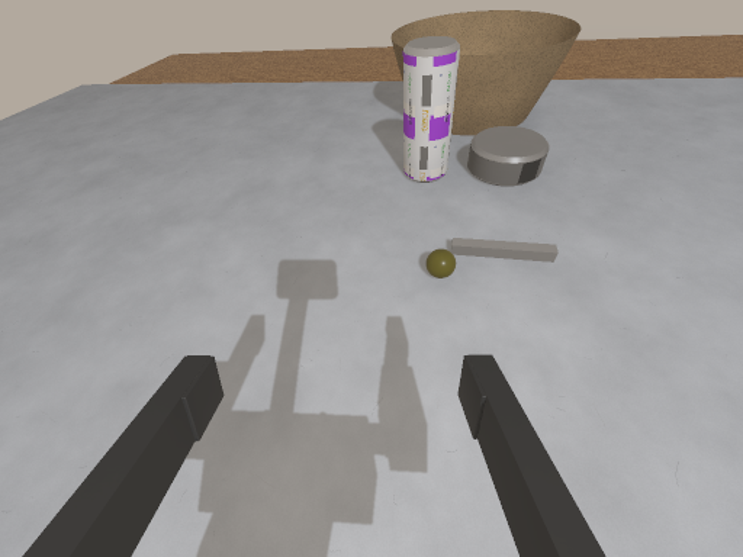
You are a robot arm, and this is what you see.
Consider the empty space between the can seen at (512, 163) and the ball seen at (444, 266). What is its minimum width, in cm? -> 14 cm
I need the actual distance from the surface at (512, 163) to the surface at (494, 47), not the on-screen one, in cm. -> 32 cm
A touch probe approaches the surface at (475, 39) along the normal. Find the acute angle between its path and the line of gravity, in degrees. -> 72 degrees
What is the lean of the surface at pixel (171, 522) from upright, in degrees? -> 90 degrees
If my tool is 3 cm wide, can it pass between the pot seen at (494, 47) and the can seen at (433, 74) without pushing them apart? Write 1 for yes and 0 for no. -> 1
